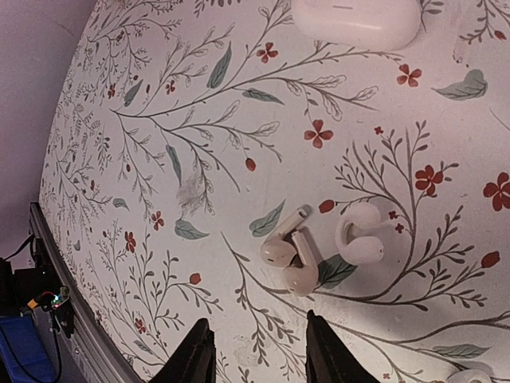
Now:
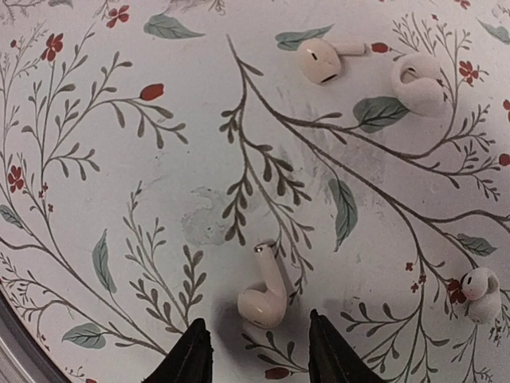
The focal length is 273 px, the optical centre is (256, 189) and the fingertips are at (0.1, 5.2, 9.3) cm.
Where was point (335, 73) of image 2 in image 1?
[292, 257]
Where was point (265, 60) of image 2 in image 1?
[247, 247]
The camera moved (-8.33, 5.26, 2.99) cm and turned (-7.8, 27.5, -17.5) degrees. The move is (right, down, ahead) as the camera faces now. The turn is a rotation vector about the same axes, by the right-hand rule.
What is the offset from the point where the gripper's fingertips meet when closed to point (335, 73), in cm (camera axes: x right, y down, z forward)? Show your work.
Match in image 1: (292, 257)
Lens distortion: large, but it mostly cancels out here
Without the rotation = (292, 257) rotated by (7.8, -27.5, 17.5) degrees = (141, 209)
Parallax in x = 141 − 335 = -194 px
Pixels from centre = 141 − 256 = -115 px
Depth = (focal length × move right − pixels from centre × move ahead) / parallax = (273 × (-8.33) − (-115) × 2.99) / (-194) = (-2274.09 − (-343.85)) / (-194) = -1930.24 / (-194) = 9.9 cm
Right of the camera ≈ 3.2 cm
Down from the camera ≈ -4.7 cm
Offset = (right, down, depth) − fingertips = (3.2, -4.7, 9.9) − (0.1, 5.2, 9.3) = (3.1, -9.9, 0.6) cm
Would closing now pinch that exact spot? no
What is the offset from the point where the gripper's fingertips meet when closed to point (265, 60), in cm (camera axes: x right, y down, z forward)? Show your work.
Match in image 1: (247, 247)
Lens distortion: large, but it mostly cancels out here
Without the rotation = (247, 247) rotated by (7.8, -27.5, 17.5) degrees = (91, 187)
Parallax in x = 91 − 265 = -174 px
Pixels from centre = 91 − 256 = -165 px
Depth = (focal length × move right − pixels from centre × move ahead) / parallax = (273 × (-8.33) − (-165) × 2.99) / (-174) = (-2274.09 − (-493.35)) / (-174) = -1780.74 / (-174) = 10.2 cm
Right of the camera ≈ 0.4 cm
Down from the camera ≈ -5.3 cm
Offset = (right, down, depth) − fingertips = (0.4, -5.3, 10.2) − (0.1, 5.2, 9.3) = (0.3, -10.5, 0.9) cm
Would closing now pinch that exact spot? no
